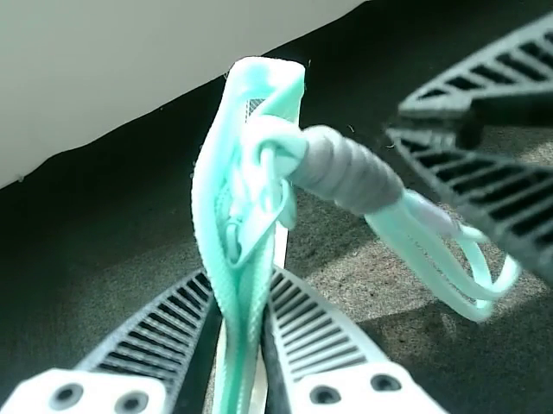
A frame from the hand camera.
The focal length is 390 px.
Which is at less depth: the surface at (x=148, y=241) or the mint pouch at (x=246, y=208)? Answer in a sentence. Weighing the surface at (x=148, y=241) against the mint pouch at (x=246, y=208) for camera distance, the nearer is the mint pouch at (x=246, y=208).
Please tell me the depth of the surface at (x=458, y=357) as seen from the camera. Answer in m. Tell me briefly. The surface at (x=458, y=357) sits 0.24 meters from the camera.
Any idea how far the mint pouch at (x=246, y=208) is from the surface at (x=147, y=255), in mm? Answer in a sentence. Between the mint pouch at (x=246, y=208) and the surface at (x=147, y=255), the distance is 207 millimeters.
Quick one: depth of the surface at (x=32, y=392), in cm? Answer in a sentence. The distance between the lens and the surface at (x=32, y=392) is 7 centimeters.
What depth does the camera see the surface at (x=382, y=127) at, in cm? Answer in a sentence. Measured from the camera, the surface at (x=382, y=127) is 30 centimeters away.
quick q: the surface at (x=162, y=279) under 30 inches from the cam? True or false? true
